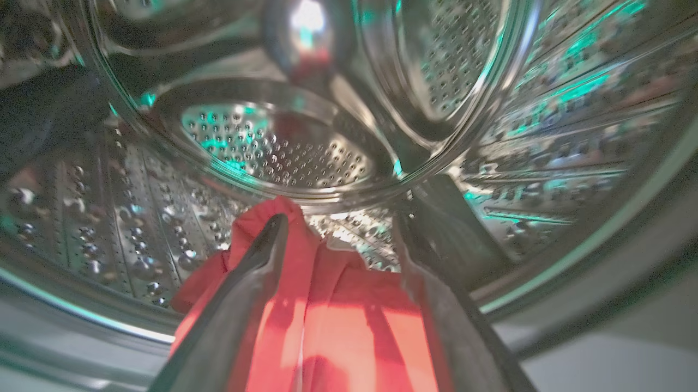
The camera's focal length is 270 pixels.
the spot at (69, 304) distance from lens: 13.2cm
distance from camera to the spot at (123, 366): 13.2cm
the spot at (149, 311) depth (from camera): 16.7cm
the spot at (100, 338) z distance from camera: 13.3cm
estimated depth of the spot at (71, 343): 12.1cm
